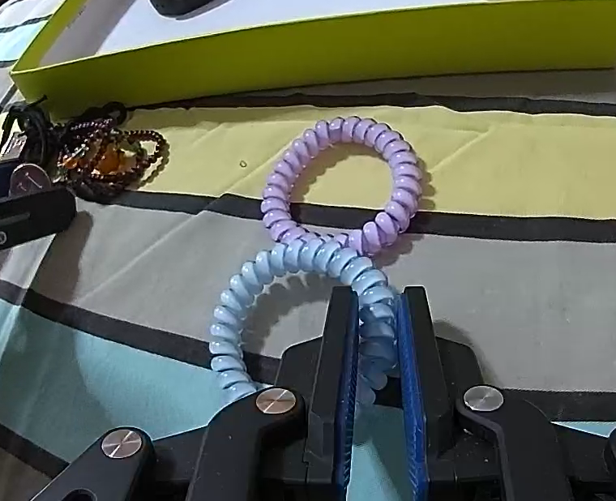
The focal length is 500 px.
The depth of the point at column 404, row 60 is 169 millimetres.
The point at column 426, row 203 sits 148 millimetres from the camera.
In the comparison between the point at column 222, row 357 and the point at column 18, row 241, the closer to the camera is the point at column 222, row 357.
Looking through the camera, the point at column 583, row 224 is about 129 millimetres away.
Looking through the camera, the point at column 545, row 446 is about 66 millimetres away.
